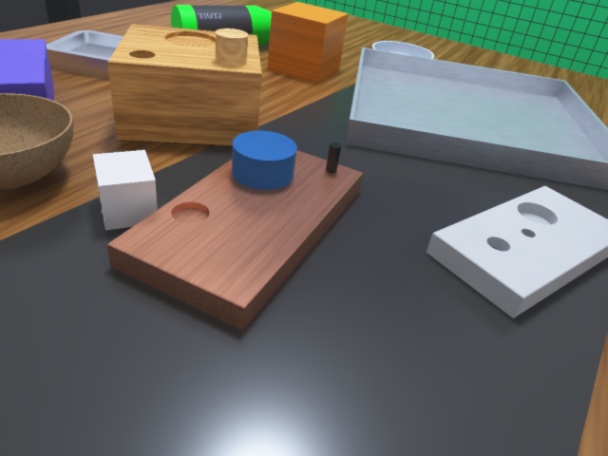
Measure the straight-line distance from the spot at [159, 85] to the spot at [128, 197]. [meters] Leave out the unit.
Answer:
0.102
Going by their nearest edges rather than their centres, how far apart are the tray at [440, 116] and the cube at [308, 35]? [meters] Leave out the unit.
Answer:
0.020
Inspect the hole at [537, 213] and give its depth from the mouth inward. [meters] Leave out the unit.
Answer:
0.008
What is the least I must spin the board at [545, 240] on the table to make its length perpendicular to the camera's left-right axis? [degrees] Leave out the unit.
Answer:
49
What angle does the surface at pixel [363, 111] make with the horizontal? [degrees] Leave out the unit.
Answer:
0
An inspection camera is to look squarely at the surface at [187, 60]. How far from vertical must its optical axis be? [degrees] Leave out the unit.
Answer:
0
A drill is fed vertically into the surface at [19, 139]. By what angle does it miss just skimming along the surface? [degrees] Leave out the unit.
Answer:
48
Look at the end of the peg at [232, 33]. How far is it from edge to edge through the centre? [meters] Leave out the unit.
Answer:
0.021
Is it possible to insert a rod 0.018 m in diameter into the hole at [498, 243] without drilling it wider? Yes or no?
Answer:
No.
